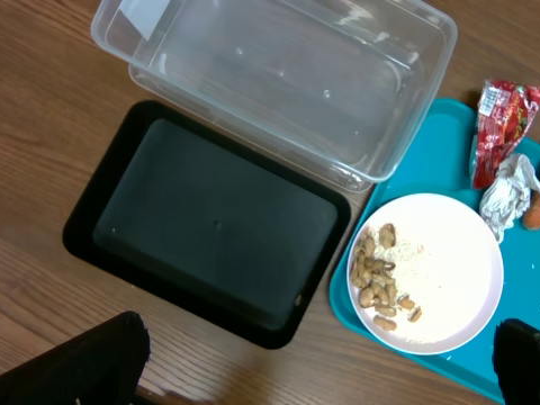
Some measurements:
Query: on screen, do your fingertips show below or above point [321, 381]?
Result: above
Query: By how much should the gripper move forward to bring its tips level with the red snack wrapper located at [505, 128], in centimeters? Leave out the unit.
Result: 35.1
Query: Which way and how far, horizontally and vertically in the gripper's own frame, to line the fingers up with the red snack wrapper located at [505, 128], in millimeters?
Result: 216 to the right; 36 down
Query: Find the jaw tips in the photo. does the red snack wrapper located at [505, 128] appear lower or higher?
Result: higher
